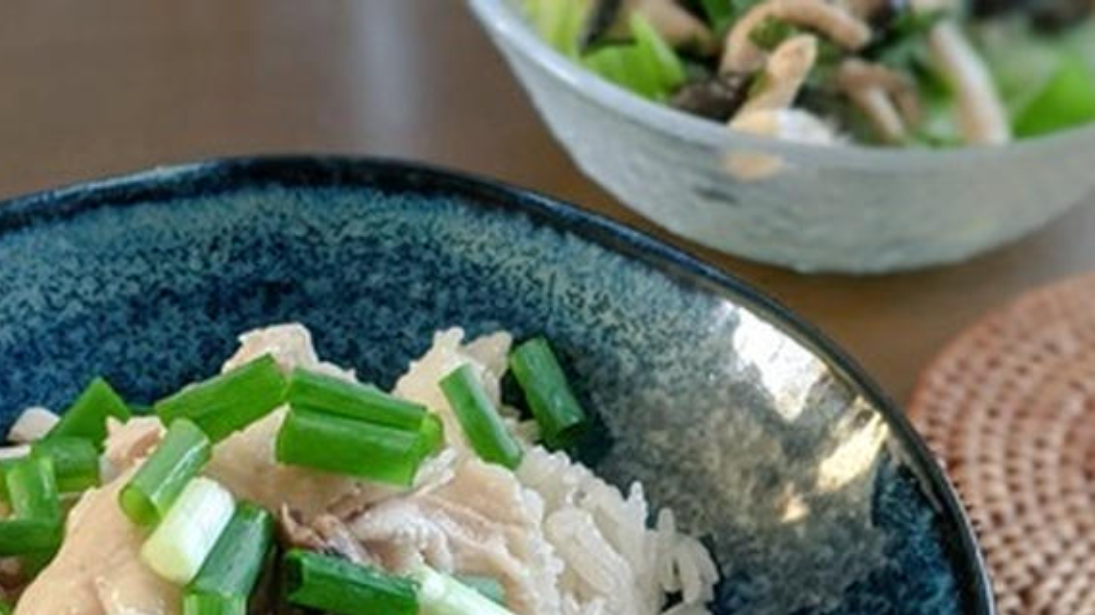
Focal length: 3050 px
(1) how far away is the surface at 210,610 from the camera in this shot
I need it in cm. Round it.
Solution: 38 cm
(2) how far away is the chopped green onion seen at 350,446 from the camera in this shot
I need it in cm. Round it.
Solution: 41 cm
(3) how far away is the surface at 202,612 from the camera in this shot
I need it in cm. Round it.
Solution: 38 cm
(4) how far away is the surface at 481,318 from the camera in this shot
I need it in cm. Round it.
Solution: 48 cm
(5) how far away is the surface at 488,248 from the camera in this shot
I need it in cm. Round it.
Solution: 47 cm
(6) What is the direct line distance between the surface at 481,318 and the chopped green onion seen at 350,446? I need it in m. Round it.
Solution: 0.07 m
